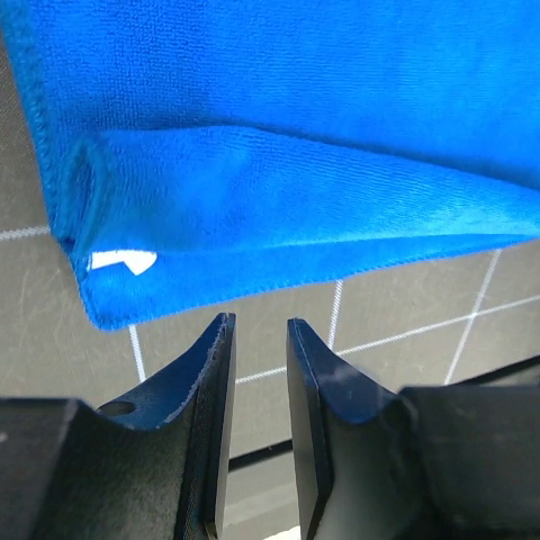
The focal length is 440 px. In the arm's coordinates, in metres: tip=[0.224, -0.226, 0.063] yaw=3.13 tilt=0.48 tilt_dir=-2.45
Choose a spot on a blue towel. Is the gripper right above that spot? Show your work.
Blue towel: at (277, 143)
Spot straight below the gripper: (222, 263)
Error right in the picture ≈ 0.019 m
Error up in the picture ≈ 0.050 m
Picture right, in the arm's axes = (cos(yaw), sin(yaw)) = (cos(3.13), sin(3.13)) = (-1.000, 0.012)
Picture up, in the arm's axes = (-sin(yaw), cos(yaw)) = (-0.012, -1.000)
Move = error right · picture right + error up · picture up = 0.019 · (-1.000, 0.012) + 0.050 · (-0.012, -1.000) = (-0.020, -0.050) m
Goal = tip + move = (0.224, -0.226) + (-0.020, -0.050) = (0.204, -0.276) m
Distance to move = √((-0.020)² + (-0.050)²) = 0.054 m
Lined up (within 0.02 m)? 0.054 ≥ 0.02, so no
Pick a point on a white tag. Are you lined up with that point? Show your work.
White tag: at (137, 261)
Spot straight below the gripper: (222, 263)
Error right in the picture ≈ -0.033 m
Error up in the picture ≈ 0.009 m
Picture right, in the arm's axes = (cos(yaw), sin(yaw)) = (cos(3.13), sin(3.13)) = (-1.000, 0.012)
Picture up, in the arm's axes = (-sin(yaw), cos(yaw)) = (-0.012, -1.000)
Move = error right · picture right + error up · picture up = -0.033 · (-1.000, 0.012) + 0.009 · (-0.012, -1.000) = (0.033, -0.009) m
Goal = tip + move = (0.224, -0.226) + (0.033, -0.009) = (0.257, -0.235) m
Distance to move = √(0.033² + (-0.009)²) = 0.034 m
Lined up (within 0.02 m)? 0.034 ≥ 0.02, so no
